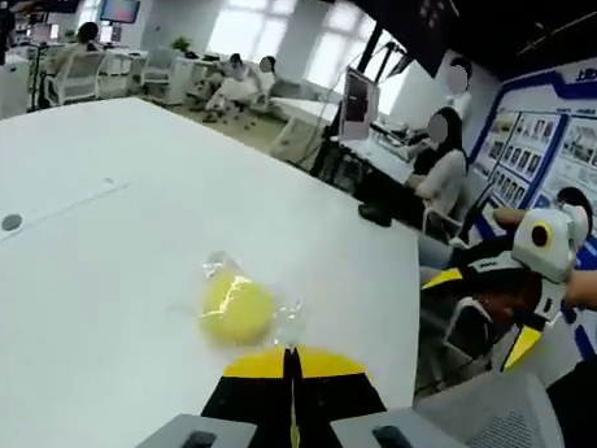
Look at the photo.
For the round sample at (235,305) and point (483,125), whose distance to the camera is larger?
I think point (483,125).
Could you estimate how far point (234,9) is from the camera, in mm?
4017 mm, roughly.
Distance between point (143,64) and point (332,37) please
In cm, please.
approx 309.5 cm
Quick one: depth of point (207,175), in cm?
Estimated at 57.3 cm.
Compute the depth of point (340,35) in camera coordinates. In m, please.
Close to 3.872 m.
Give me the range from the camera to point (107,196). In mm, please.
It's 388 mm away.
